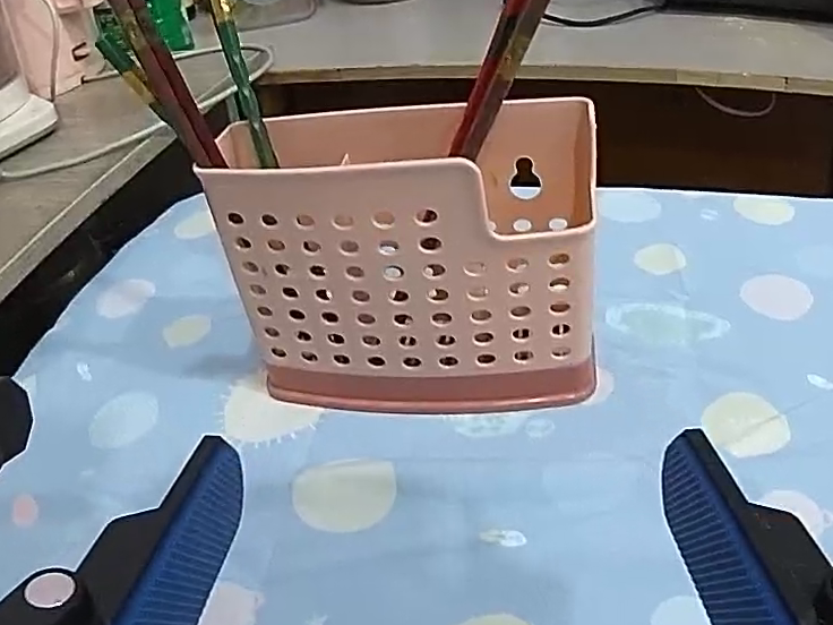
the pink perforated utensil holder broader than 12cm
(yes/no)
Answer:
yes
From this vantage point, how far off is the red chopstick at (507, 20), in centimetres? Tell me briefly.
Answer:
Approximately 27.0cm.
